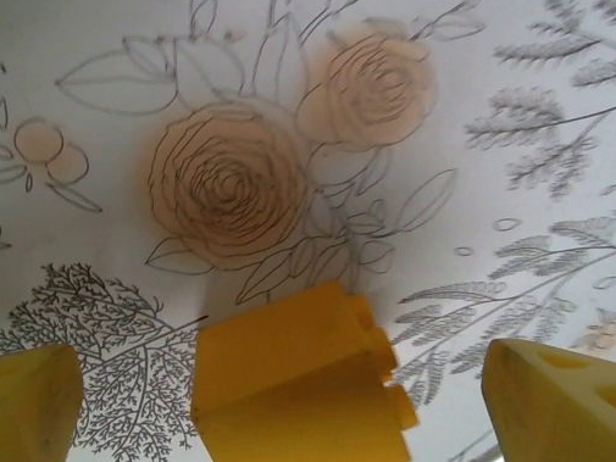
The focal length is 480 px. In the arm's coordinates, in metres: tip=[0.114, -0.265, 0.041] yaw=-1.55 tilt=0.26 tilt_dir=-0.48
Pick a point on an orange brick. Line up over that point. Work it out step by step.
Orange brick: at (299, 390)
Going straight down, the gripper lands at: (276, 343)
Offset right in the picture ≈ 0.003 m
Offset up in the picture ≈ -0.006 m
Picture right, in the arm's axes = (cos(yaw), sin(yaw)) = (cos(-1.55), sin(-1.55)) = (0.021, -1.000)
Picture up, in the arm's axes = (-sin(yaw), cos(yaw)) = (1.000, 0.021)
Move = offset right · picture right + offset up · picture up = 0.003 · (0.021, -1.000) + (-0.006) · (1.000, 0.021) = (-0.006, -0.003) m
New position = tip + move = (0.114, -0.265) + (-0.006, -0.003) = (0.108, -0.268) m
Length of the move = √((-0.006)² + (-0.003)²) = 0.007 m
Lined up before moving (within 0.02 m)? 0.007 < 0.02, so yes
